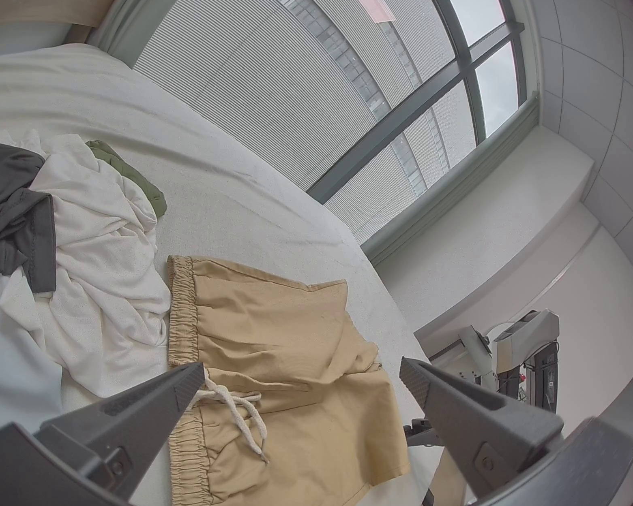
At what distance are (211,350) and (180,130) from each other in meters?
0.62

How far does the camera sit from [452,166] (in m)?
1.74

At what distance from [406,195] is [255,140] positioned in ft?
4.46

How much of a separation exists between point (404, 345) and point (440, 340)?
191.5cm

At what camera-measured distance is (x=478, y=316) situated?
203.6 cm

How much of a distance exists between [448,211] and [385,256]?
0.80 meters

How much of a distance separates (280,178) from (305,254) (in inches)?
23.11

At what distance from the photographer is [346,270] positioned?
2.661ft

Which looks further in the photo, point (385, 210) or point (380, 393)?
point (385, 210)

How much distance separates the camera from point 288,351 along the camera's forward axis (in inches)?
9.33

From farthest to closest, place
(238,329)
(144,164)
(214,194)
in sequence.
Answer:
(214,194)
(144,164)
(238,329)

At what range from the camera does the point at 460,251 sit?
70.92 inches

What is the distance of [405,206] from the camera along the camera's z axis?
1.88 meters

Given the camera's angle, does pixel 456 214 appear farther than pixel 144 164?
Yes

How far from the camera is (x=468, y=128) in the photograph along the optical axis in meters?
1.50

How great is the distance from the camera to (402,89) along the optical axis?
1.18 meters

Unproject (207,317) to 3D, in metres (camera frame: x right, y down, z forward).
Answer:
(-0.118, 0.071, 0.204)

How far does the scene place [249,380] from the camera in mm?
186

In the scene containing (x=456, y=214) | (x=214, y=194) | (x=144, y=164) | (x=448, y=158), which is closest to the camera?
(x=144, y=164)

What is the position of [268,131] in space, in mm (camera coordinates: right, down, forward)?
(-266, -703, 1090)

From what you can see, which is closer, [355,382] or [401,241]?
[355,382]

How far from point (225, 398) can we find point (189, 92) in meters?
1.23

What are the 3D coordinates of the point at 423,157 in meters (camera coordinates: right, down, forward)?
(0.884, -0.779, 1.549)
